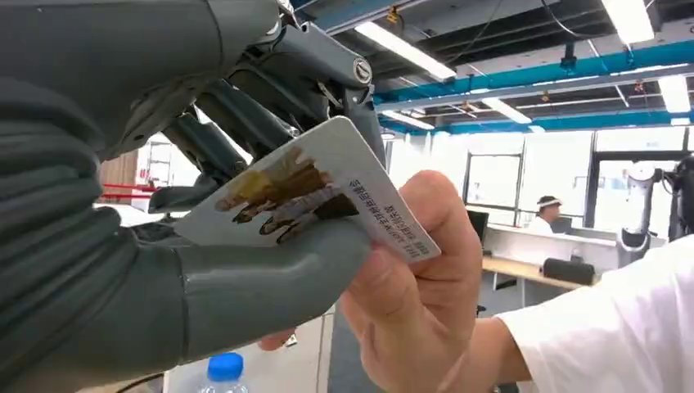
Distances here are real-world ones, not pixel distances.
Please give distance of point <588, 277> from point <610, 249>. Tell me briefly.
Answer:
Straight-line distance, point <588, 277> to point <610, 249>: 0.30 metres.
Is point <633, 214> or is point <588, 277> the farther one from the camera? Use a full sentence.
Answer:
In this photo, of point <633, 214> and point <588, 277>, the more distant one is point <588, 277>.
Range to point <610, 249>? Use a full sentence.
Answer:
From the lens, point <610, 249> is about 1.98 metres away.
